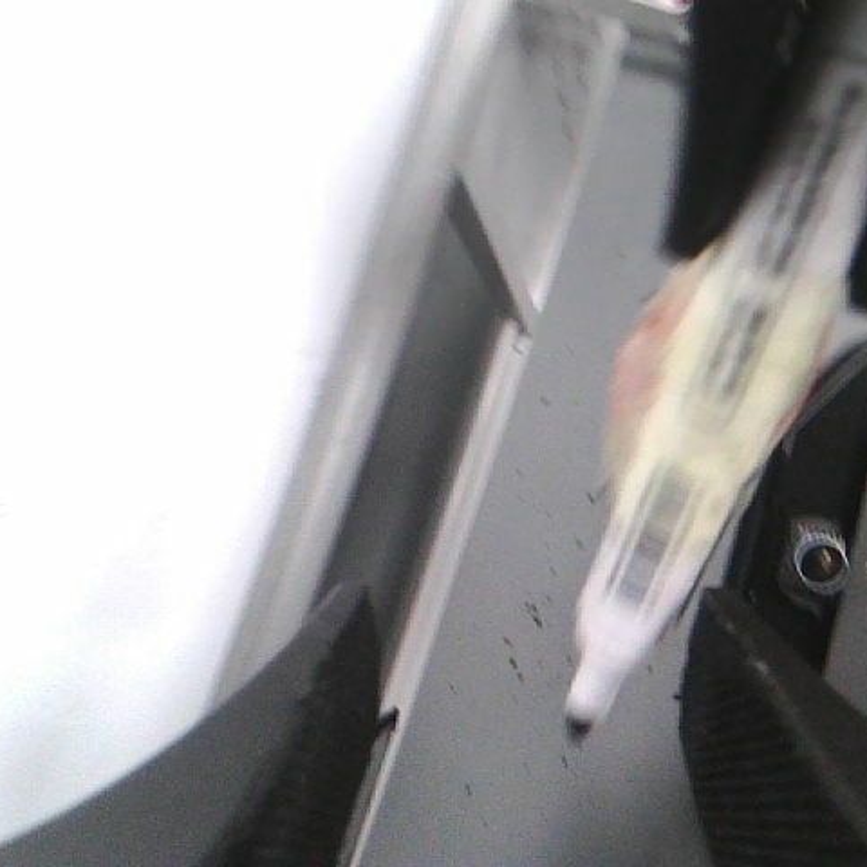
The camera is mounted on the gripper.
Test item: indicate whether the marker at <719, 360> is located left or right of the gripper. right
